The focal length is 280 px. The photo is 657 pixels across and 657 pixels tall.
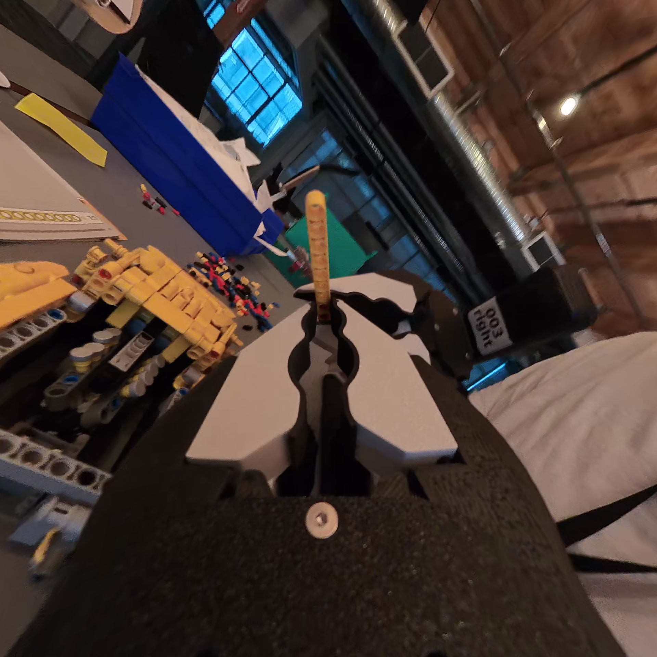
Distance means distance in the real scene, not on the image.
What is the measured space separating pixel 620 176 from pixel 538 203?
1100 millimetres

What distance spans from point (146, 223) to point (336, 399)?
333 millimetres

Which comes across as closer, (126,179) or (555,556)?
(555,556)

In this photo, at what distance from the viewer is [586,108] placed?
2561mm

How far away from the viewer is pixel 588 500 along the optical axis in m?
0.220

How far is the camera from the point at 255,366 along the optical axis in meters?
0.090

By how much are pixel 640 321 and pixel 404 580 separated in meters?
5.449

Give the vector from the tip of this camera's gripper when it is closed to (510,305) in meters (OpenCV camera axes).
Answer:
(0.132, -0.003, 0.047)

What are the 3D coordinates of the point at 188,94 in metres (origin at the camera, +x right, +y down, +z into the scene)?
(-0.610, -1.020, 1.204)

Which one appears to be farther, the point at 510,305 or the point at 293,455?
the point at 510,305

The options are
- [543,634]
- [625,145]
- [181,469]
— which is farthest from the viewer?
[625,145]

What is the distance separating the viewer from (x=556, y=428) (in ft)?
0.887

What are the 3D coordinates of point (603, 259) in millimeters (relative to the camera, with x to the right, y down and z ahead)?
(3307, -829, 3315)

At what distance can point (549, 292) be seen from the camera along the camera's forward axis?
174 mm

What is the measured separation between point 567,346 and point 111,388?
16.805ft

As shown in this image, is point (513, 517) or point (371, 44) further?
point (371, 44)

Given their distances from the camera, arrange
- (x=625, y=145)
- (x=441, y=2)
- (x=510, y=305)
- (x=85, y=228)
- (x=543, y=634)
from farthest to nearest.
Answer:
(x=441, y=2) > (x=625, y=145) > (x=85, y=228) > (x=510, y=305) > (x=543, y=634)

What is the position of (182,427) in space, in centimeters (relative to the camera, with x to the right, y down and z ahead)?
(-3.7, 2.5, 7.0)

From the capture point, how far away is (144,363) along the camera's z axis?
151 mm

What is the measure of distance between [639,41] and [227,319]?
140.91 inches

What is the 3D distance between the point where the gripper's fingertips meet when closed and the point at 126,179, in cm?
40.1

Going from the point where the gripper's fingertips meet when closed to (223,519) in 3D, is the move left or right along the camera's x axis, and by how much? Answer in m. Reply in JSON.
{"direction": "left", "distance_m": 0.019}

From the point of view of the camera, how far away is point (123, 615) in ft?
0.129

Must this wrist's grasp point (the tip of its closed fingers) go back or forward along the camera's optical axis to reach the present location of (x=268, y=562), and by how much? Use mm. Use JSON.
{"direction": "back", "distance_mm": 108}

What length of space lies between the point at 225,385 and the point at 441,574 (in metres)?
0.066

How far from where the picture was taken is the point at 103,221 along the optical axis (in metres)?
0.266

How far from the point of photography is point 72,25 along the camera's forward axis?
10.351 feet
